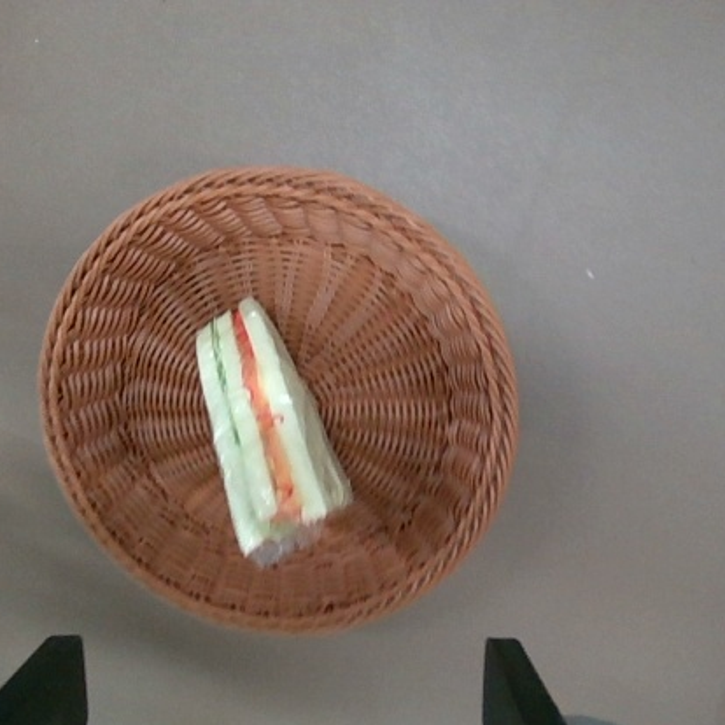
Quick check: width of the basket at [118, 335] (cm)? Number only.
29.0

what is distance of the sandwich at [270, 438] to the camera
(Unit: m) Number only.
0.370

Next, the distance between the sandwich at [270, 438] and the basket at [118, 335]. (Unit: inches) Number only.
5.6

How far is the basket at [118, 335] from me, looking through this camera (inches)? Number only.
17.3

